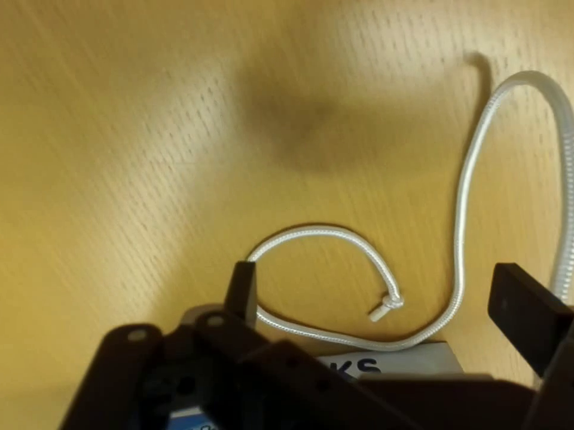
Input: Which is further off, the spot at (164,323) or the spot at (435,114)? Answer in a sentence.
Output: The spot at (164,323) lies farther out.
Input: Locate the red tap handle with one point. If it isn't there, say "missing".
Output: missing
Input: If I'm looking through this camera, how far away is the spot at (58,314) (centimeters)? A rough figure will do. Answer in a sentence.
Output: The spot at (58,314) sits about 29 centimetres away.
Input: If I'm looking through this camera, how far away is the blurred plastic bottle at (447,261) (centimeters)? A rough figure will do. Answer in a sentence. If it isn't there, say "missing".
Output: missing
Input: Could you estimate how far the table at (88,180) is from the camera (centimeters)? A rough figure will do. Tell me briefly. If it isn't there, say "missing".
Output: 25 centimetres or so.
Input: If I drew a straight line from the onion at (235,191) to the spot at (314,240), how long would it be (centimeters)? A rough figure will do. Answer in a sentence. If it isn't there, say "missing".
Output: missing
